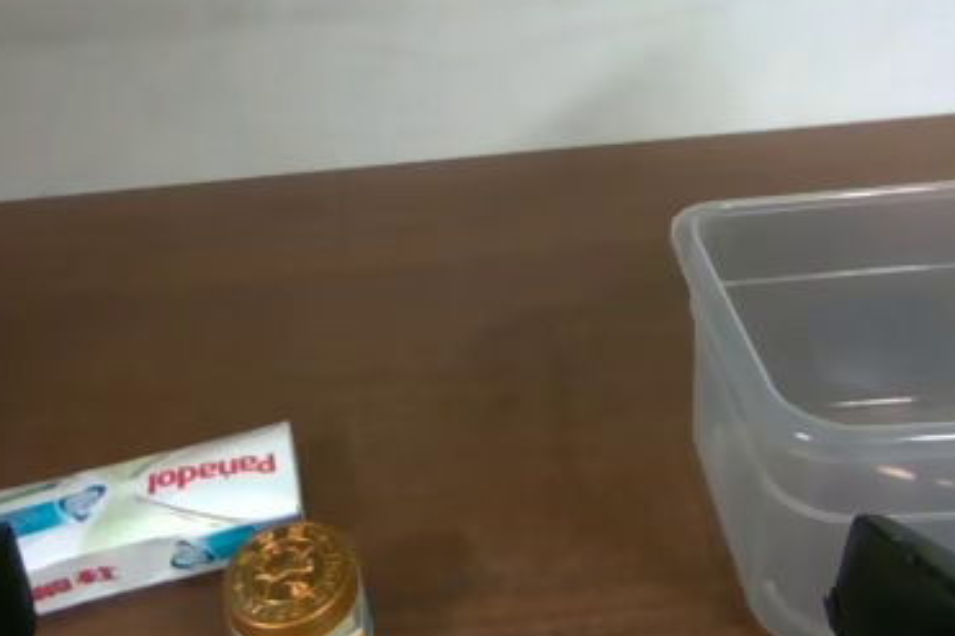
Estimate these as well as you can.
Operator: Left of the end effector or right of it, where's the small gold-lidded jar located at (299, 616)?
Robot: Left.
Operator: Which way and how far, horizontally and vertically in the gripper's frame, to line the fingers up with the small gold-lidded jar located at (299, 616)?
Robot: 3.9 cm left, then 11.8 cm down.
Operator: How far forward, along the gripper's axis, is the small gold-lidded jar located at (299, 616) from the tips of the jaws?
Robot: 9.6 cm.
